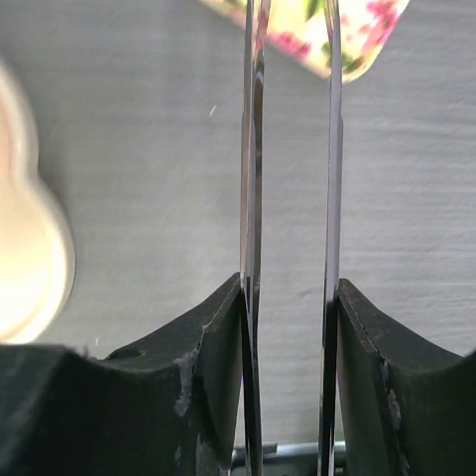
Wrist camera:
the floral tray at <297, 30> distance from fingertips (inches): 8.4
